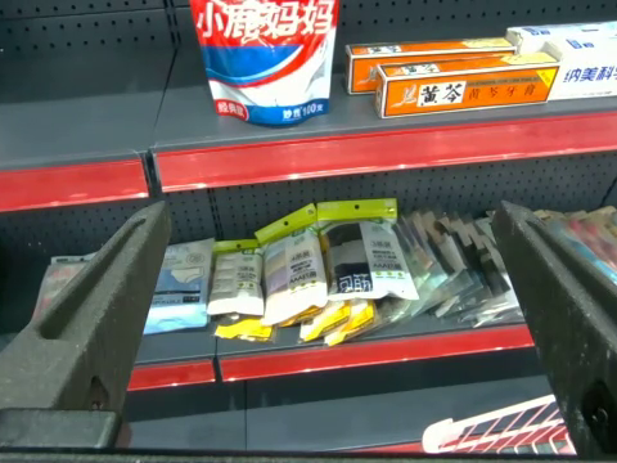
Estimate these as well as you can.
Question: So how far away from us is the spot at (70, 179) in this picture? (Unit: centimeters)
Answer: The distance between the lens and the spot at (70, 179) is 41 centimetres.

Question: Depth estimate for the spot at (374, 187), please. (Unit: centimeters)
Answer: Judging by eye, the spot at (374, 187) is 86 centimetres from the camera.

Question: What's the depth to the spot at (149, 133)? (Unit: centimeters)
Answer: The range from the camera to the spot at (149, 133) is 44 centimetres.

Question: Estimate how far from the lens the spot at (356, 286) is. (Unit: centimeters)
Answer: Relative to the camera, the spot at (356, 286) sits at a depth of 69 centimetres.

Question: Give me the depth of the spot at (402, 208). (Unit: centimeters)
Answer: The range from the camera to the spot at (402, 208) is 91 centimetres.

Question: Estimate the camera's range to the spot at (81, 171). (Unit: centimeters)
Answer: The camera depth at the spot at (81, 171) is 41 centimetres.

